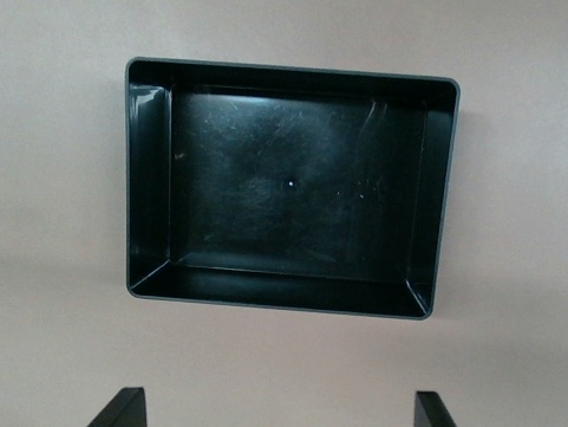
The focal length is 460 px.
Input: How far does the camera sit from the spot at column 389, row 280?
Output: 0.558 m
Input: How far is the spot at column 172, row 338 from me, looking through this camera?
Output: 0.599 m
Input: Measure the straight-line distance from the spot at column 345, row 350 to the spot at column 451, row 292.
Output: 0.153 m
Input: please estimate depth for the spot at column 451, row 292
Output: 0.550 m
Input: How far is the spot at column 99, row 0 from where the picture was taken?
Output: 0.550 m
Input: How far off is the spot at column 345, row 350 from whoever took this picture?
Output: 0.576 m
